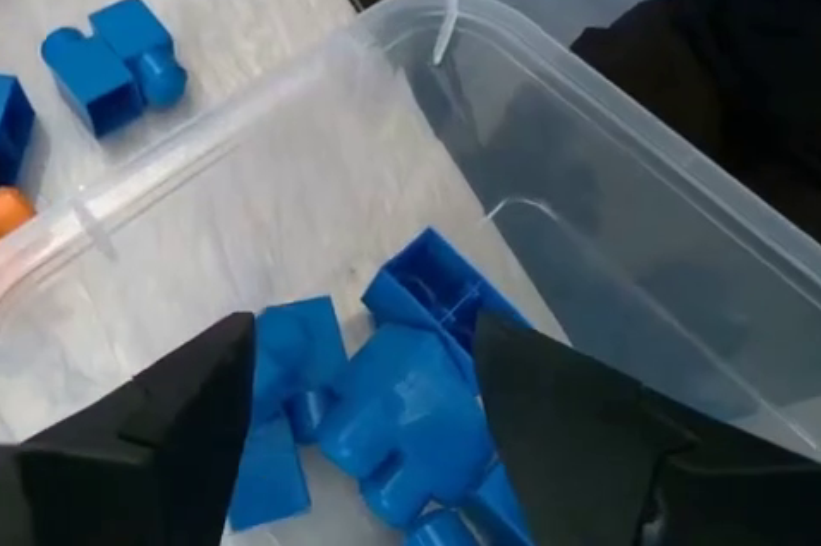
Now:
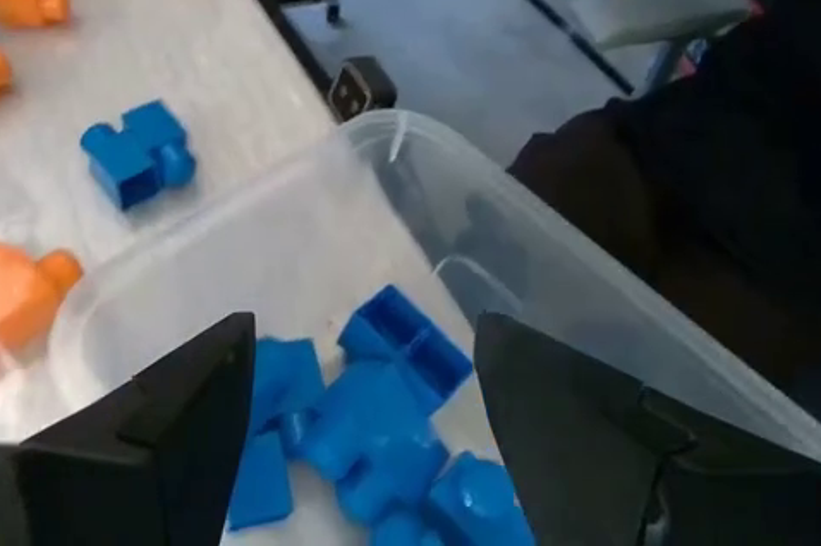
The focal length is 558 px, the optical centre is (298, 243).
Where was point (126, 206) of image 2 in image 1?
[100, 132]
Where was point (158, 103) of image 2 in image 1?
[135, 1]
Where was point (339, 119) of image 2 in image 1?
[360, 9]
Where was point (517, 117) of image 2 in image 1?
[562, 12]
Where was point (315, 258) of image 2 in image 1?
[333, 189]
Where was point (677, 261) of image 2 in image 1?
[755, 177]
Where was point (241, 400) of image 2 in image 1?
on the gripper
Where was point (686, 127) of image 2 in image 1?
[784, 14]
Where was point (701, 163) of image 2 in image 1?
[800, 58]
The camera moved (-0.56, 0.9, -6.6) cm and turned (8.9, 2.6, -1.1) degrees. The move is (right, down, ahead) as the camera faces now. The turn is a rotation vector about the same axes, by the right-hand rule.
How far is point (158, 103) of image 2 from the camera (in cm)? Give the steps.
In image 1: (135, 1)
Lens distortion: small
With the camera's turn undone = (135, 1) rotated by (-8.9, -2.6, 1.1) degrees = (120, 93)
Disparity in x = 120 − 158 = -38 px
Pixels from centre = 120 − 298 = -178 px
Depth = (focal length × move right − pixels from centre × move ahead) / disparity = (558 × (-0.56) − (-178) × (-6.6)) / (-38) = (-312.48 − 1174.8) / (-38) = -1487.28 / (-38) = 39.1 cm
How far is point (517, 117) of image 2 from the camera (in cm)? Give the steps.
In image 1: (562, 12)
Lens distortion: small
With the camera's turn undone = (562, 12) rotated by (-8.9, -2.6, 1.1) degrees = (523, 116)
Disparity in x = 523 − 517 = 6 px, too small to triangulate
Depth by eye ≈ 177.0 cm
